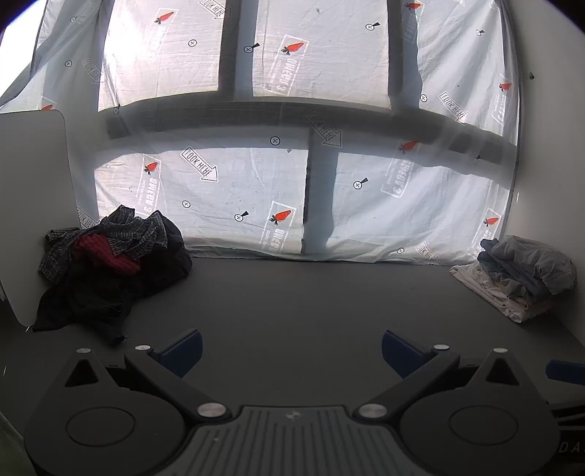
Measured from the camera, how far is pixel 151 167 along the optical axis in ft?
2.44

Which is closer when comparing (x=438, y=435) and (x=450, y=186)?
(x=438, y=435)

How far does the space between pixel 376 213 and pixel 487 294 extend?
44.4 centimetres

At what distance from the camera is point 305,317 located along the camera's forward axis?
0.60 m

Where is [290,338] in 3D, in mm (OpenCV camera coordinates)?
(-3, 145, 536)

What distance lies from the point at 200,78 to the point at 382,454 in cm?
88.0

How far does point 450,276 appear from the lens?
32.32 inches

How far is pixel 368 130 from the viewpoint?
71.3cm

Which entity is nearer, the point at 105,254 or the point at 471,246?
the point at 105,254

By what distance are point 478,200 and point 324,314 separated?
0.72m

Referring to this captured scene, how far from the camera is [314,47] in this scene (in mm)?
617

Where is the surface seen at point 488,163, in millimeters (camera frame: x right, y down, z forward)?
(703, -365, 738)

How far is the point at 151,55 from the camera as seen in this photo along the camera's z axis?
22.74 inches

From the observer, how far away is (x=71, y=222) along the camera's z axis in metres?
0.62

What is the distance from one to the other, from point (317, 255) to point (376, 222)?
0.22m

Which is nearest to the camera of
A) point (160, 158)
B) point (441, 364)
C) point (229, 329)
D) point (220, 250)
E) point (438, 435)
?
point (438, 435)

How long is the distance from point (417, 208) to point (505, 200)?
0.41 m

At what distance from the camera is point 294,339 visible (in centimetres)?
53.1

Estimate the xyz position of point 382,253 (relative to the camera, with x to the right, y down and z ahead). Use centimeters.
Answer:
(30.3, -4.1, 88.3)

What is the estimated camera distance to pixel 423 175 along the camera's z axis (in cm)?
77.4

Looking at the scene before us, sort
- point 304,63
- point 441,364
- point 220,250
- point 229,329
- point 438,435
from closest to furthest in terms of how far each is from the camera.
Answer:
point 438,435 < point 441,364 < point 229,329 < point 304,63 < point 220,250

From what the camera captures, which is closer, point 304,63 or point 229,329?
point 229,329

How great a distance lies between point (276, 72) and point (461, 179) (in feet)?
2.28
